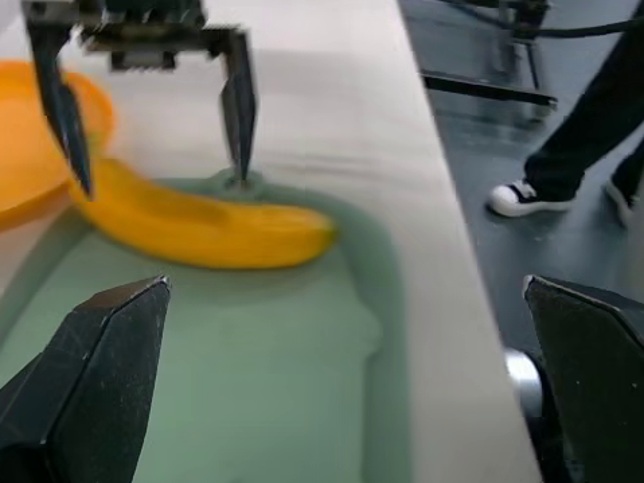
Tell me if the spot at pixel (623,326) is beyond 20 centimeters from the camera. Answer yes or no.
no
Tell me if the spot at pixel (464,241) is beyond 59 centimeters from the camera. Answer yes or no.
no
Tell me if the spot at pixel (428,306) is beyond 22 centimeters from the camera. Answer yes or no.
yes
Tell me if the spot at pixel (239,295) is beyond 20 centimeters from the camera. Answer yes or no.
yes
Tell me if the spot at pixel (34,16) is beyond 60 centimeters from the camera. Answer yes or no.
no
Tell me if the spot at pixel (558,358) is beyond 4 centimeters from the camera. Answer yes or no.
yes
